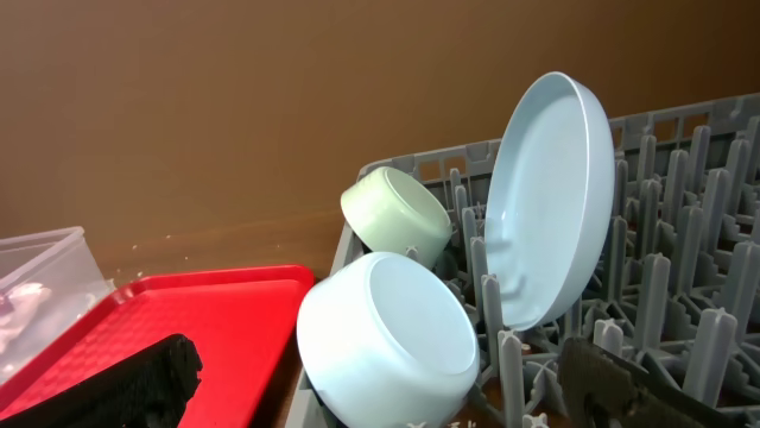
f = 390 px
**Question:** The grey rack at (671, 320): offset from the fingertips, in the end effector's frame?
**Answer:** right: 21.9 cm, then down: 12.0 cm, then forward: 15.6 cm

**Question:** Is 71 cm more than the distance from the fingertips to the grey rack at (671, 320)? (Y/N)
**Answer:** Y

